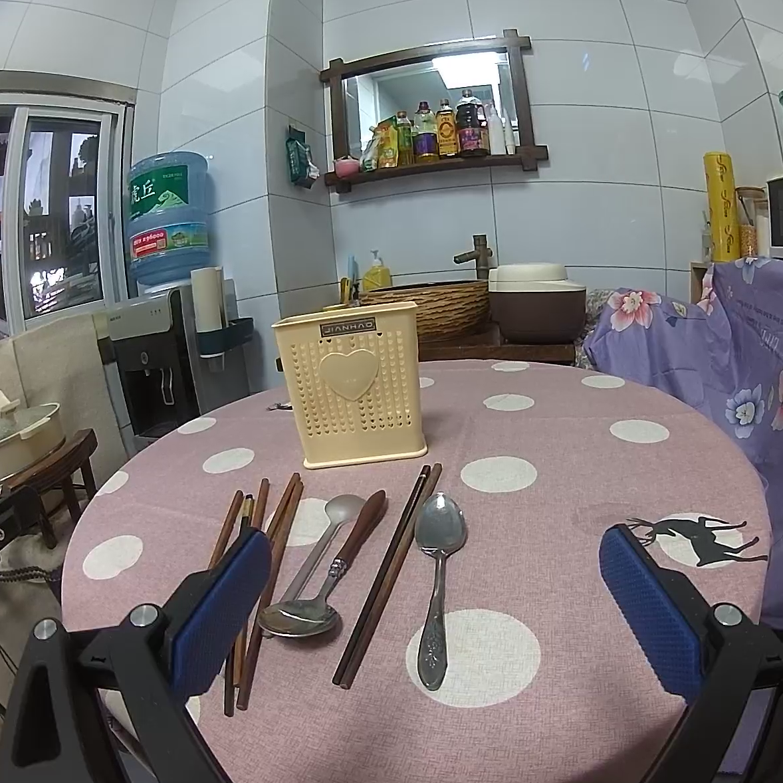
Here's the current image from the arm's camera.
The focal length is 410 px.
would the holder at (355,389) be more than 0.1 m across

Yes

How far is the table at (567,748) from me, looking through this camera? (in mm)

Roughly 126 mm.

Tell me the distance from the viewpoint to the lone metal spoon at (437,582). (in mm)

Its depth is about 245 mm.

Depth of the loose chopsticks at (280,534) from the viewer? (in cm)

Close to 29.8 cm.

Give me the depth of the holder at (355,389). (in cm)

I'd estimate 39.4 cm.

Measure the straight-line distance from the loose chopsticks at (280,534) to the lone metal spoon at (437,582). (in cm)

My estimate is 13.5 cm.

